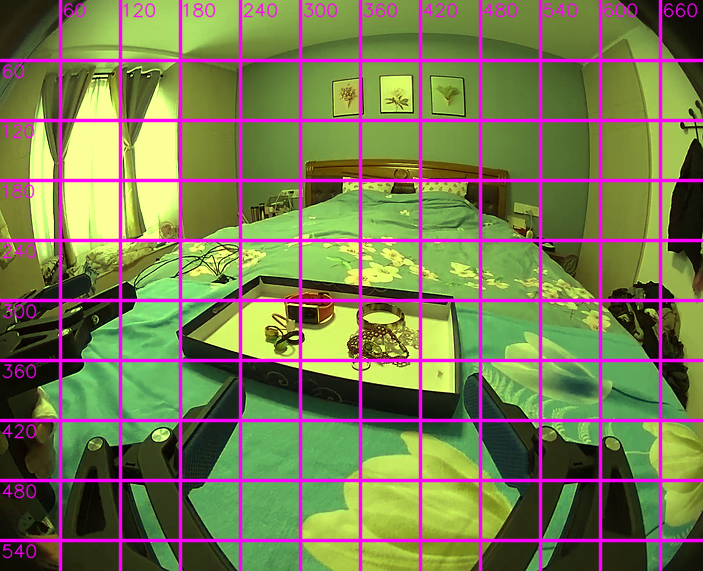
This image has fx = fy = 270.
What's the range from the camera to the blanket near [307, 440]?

0.188 metres

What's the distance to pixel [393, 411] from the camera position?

0.210 metres

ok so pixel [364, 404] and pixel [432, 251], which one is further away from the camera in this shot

pixel [432, 251]

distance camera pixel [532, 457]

0.055 metres

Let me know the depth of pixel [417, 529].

0.118 metres

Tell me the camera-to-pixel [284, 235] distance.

1.136 metres

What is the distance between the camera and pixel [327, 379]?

0.214 metres

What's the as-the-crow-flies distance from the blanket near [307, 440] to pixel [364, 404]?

0.057 metres

